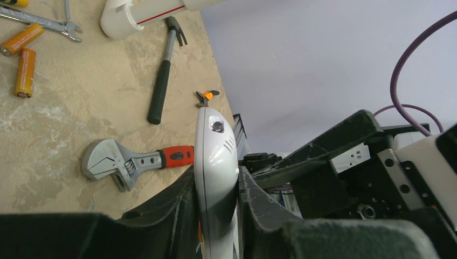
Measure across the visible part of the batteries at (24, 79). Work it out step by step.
True size ≈ 4.4 cm
Edge pixels: (22, 97), (28, 48)
Size in pixels = sqrt((28 - 22)^2 + (97 - 48)^2) = 49 px
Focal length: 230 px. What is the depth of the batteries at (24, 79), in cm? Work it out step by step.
Depth = focal length * true size / size in pixels = 230 * 4.4 / 49 = 20.7 cm
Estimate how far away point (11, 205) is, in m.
0.178
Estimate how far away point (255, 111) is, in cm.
80.2
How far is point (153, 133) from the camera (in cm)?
35.9
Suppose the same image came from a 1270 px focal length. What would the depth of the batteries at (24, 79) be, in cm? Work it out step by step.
Depth = focal length * true size / size in pixels = 1270 * 4.4 / 49 = 114.0 cm
